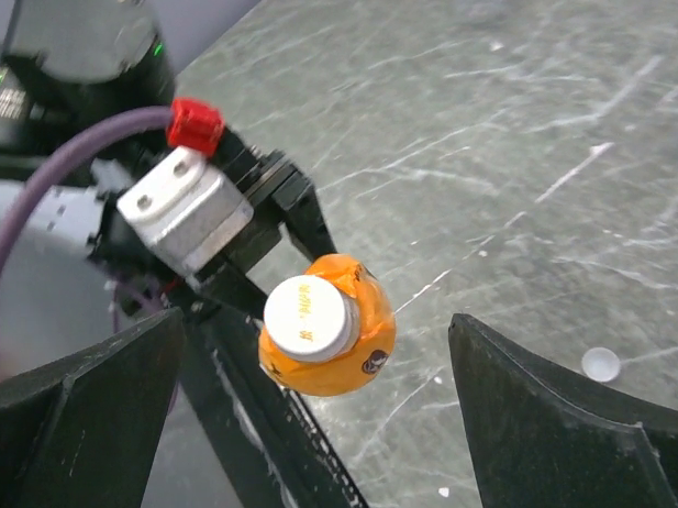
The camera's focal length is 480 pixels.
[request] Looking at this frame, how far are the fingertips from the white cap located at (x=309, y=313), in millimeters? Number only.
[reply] 27
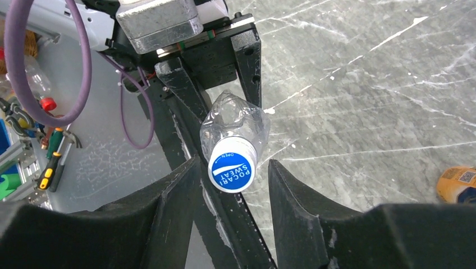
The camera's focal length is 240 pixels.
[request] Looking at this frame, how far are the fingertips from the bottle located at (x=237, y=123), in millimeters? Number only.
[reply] 59
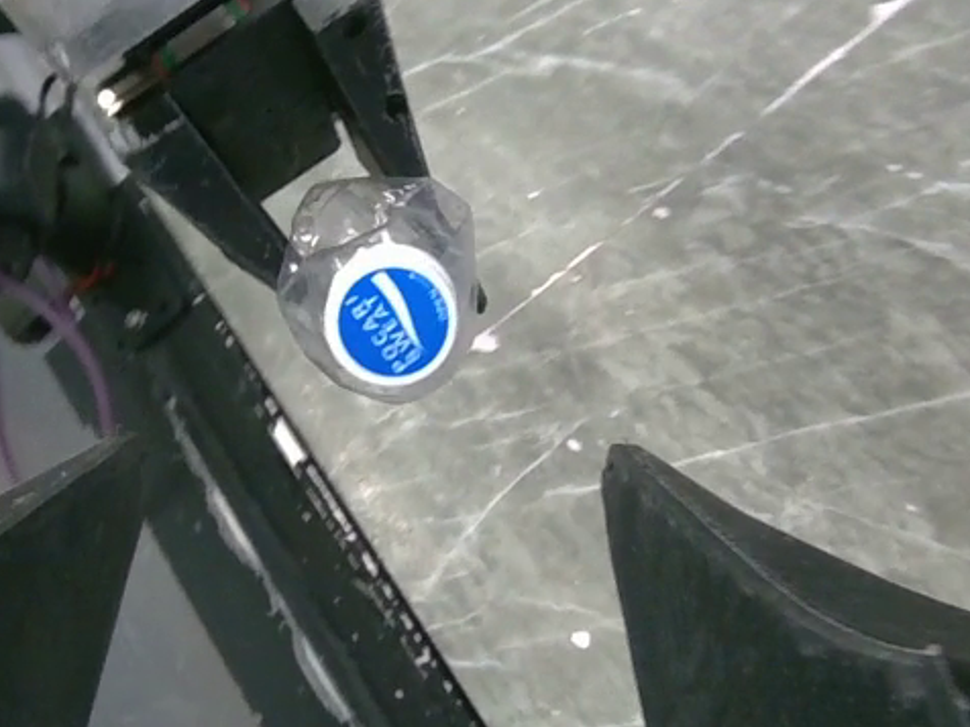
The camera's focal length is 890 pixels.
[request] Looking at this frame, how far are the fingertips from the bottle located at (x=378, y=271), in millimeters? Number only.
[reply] 56
